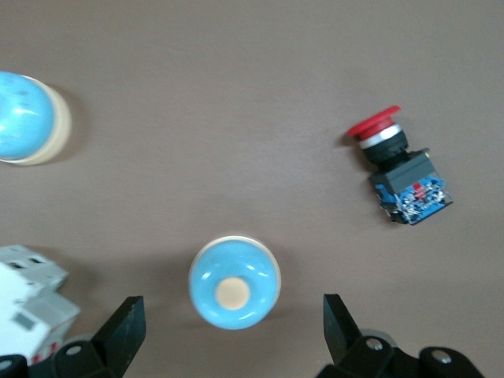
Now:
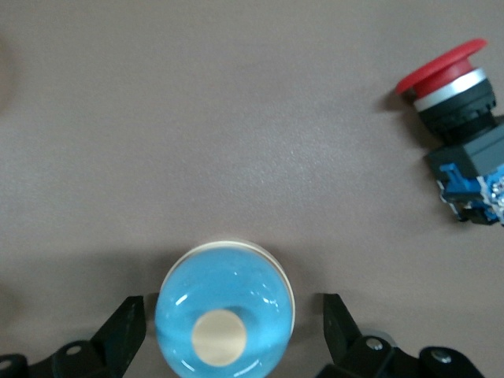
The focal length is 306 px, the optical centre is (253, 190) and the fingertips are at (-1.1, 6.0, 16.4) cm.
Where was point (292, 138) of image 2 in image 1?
[278, 165]
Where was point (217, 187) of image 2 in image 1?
[227, 200]
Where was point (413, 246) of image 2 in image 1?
[360, 238]
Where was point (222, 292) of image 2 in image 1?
[233, 267]
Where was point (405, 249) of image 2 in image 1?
[355, 240]
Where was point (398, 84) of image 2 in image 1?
[349, 130]
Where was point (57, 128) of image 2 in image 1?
[117, 160]
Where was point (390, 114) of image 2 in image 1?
[345, 148]
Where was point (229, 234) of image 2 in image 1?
[236, 231]
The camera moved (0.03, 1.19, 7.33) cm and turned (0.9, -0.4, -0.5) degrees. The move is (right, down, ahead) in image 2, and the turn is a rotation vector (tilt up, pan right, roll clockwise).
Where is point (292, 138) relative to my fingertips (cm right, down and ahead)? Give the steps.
Same point in image 1: (278, 165)
Lens distortion: small
Corrected for the turn = (278, 165) rotated by (-0.9, 0.4, 0.5) degrees = (280, 170)
Parallax in y = 170 - 138 = 32 px
Pixels from centre = 170 - 190 = -20 px
Depth = (focal length * move down - pixels from centre * move ahead) / parallax = (306 * 1.19 - (-20) * 7.33) / 32 = (364.14 - (-146.6)) / 32 = 510.74 / 32 = 16.0 cm
Right of the camera = (x - centre x) * depth / focal length = (292 - 253) * 16.0 / 306 = 2.0 cm
Down from the camera = (y - centre y) * depth / focal length = (138 - 190) * 16.0 / 306 = -2.7 cm
Offset = (right, down, depth) - fingertips = (2.0, -2.7, 16.0) - (-1.1, 6.0, 16.4) = (3.1, -8.7, -0.4) cm
Would closing now pinch that exact spot? no
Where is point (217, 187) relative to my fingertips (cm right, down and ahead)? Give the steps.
Same point in image 1: (227, 200)
Lens distortion: small, but the parallax is too slight for a reliable depth
Depth: about 15.4 cm
Right of the camera = (x - centre x) * depth / focal length = (217 - 253) * 15.4 / 306 = -1.8 cm
Down from the camera = (y - centre y) * depth / focal length = (187 - 190) * 15.4 / 306 = -0.2 cm
Offset = (right, down, depth) - fingertips = (-1.8, -0.2, 15.4) - (-1.1, 6.0, 16.4) = (-0.7, -6.2, -1.0) cm
Would closing now pinch that exact spot? no
